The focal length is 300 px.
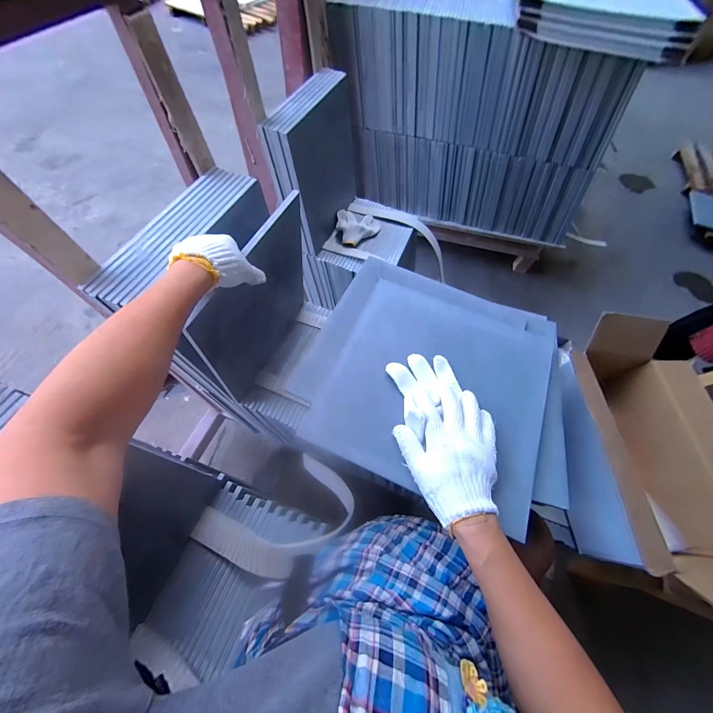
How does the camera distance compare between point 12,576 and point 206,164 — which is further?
point 206,164

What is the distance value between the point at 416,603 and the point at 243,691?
28.9 centimetres

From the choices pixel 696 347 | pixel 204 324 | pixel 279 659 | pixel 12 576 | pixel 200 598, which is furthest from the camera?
pixel 696 347

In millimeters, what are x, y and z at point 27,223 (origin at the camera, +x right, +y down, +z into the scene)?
(-367, -148, 336)

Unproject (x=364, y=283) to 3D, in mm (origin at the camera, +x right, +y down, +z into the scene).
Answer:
(13, -130, 537)

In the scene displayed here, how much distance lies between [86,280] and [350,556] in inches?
20.39

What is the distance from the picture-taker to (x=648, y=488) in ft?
1.922

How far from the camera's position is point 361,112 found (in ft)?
3.641

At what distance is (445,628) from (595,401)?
0.416 meters

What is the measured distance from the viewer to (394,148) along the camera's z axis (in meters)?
1.189

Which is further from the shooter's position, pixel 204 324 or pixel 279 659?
pixel 204 324

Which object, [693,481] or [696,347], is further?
[696,347]

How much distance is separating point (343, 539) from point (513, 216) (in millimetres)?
1413

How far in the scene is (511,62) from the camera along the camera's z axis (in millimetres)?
923

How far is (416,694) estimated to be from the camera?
0.613ft

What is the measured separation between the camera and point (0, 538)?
0.147 meters

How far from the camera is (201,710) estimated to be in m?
0.147

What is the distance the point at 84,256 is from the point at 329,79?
68.1cm

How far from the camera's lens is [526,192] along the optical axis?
1225 mm

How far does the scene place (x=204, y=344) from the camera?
423mm

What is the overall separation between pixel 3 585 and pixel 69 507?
0.041 m

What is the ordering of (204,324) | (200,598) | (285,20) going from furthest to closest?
(285,20)
(200,598)
(204,324)

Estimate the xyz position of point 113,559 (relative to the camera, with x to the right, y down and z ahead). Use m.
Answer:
(-0.142, 0.119, 0.176)
